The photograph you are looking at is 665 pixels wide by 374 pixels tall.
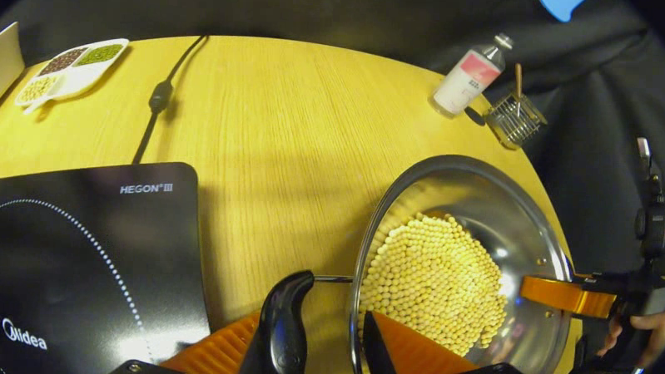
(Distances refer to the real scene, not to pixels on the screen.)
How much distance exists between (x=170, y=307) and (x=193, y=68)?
294mm

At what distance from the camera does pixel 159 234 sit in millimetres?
111

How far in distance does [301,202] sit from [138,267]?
0.453 feet

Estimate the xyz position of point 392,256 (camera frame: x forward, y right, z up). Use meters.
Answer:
(0.201, 0.048, -0.062)

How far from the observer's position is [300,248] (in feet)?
0.630

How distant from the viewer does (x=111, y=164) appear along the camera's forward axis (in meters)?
0.164

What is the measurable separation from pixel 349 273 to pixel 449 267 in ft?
0.313

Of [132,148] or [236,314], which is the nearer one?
[236,314]

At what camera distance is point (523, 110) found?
395 millimetres

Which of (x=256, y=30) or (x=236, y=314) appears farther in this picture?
(x=256, y=30)

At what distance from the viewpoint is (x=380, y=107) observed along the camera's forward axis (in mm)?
333

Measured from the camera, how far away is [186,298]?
101 mm

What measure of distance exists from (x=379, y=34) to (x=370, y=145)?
26.8 cm

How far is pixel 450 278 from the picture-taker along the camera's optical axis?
8.16 inches

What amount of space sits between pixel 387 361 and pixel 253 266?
118 millimetres

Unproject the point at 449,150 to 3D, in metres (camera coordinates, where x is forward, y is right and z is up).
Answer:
(0.342, 0.162, 0.061)

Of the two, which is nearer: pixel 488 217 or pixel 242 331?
pixel 242 331

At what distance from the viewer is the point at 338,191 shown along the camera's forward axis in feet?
0.765

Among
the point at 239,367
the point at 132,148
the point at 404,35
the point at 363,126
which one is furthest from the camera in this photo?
the point at 404,35

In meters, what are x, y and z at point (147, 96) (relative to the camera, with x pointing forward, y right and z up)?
(0.212, -0.188, 0.112)

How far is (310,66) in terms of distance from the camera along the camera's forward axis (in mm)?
331

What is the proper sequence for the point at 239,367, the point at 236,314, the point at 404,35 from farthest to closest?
the point at 404,35
the point at 236,314
the point at 239,367

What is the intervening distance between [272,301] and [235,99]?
8.96 inches
